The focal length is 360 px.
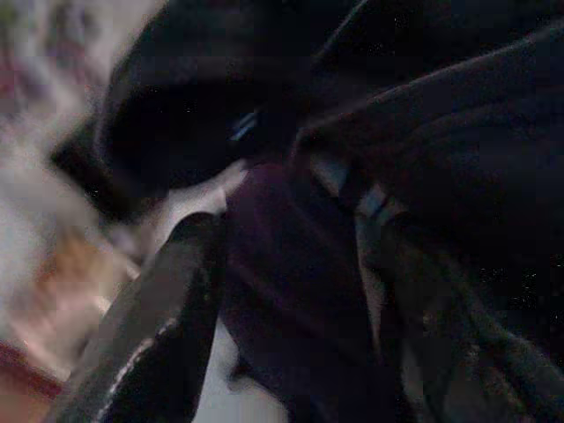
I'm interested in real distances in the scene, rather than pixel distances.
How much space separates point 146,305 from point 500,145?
0.222 feet

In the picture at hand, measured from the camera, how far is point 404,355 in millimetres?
84

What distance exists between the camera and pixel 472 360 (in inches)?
2.38

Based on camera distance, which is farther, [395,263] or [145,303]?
[395,263]

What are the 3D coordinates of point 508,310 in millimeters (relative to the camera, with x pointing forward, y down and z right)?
(59, 17, 37)

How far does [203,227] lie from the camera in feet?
0.26

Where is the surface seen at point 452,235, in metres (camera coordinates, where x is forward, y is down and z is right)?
(0.079, 0.006, 0.037)

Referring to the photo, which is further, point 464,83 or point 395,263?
point 395,263

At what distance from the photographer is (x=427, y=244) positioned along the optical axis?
0.248 feet

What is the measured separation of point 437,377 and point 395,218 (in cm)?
3.7

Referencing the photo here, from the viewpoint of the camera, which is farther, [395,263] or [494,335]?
[395,263]

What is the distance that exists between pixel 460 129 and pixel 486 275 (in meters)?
0.03

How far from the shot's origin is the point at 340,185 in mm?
103

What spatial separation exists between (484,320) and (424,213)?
0.105 feet

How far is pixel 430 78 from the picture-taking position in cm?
6.6

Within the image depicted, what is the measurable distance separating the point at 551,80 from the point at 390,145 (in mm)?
30

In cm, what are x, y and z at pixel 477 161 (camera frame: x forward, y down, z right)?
(6.7, -0.9, 3.6)

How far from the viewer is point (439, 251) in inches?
2.84

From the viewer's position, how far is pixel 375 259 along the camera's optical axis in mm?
94

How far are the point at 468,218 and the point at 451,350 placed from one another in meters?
0.03

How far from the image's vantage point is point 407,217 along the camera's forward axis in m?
0.09
